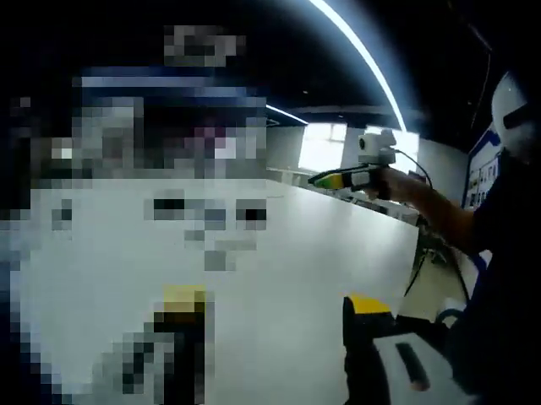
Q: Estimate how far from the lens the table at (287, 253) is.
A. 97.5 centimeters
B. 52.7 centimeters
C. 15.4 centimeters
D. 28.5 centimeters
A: D.
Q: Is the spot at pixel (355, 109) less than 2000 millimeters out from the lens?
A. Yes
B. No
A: B.
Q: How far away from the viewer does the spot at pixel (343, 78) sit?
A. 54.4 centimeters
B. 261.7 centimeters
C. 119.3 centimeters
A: B.
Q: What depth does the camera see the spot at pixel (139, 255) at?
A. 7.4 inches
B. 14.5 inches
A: A.
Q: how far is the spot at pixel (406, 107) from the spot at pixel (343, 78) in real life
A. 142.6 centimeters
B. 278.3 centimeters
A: A.
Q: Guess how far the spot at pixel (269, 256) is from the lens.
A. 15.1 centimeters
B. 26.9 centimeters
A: B.
